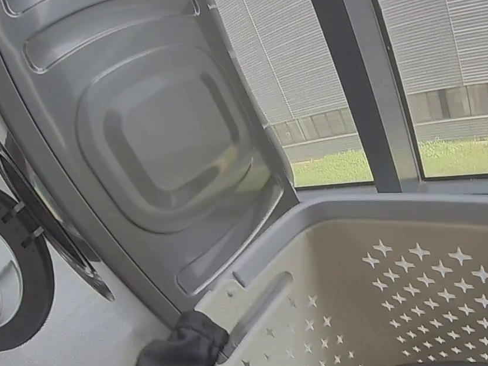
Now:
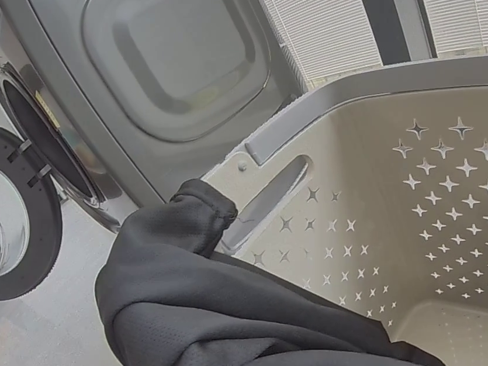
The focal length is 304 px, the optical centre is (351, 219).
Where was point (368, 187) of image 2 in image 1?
[341, 288]
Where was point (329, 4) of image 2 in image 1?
[310, 76]
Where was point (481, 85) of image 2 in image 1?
[436, 222]
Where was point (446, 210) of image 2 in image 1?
[410, 307]
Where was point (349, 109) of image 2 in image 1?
[323, 227]
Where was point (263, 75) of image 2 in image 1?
[248, 155]
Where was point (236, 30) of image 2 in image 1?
[221, 117]
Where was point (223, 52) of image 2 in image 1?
[209, 140]
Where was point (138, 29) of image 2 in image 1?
[128, 126]
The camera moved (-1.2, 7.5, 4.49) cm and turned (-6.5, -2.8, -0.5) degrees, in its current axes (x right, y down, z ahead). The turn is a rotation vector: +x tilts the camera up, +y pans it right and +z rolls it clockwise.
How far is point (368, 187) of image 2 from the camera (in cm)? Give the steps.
Match in image 1: (341, 288)
Lens distortion: small
Corrected for the turn = (341, 288) rotated by (6.5, 2.8, 0.5) degrees = (355, 252)
Disparity in y = 252 - 187 = 65 px
Pixels from centre = 252 - 219 = 33 px
Depth = (focal length * move down - pixels from centre * move ahead) / disparity = (304 * 7.5 - 33 * 4.49) / 65 = (2280 - 148.17) / 65 = 2131.83 / 65 = 32.8 cm
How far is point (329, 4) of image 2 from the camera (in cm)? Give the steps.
Match in image 1: (310, 76)
Lens distortion: too large to triangulate
Depth ≈ 64.7 cm
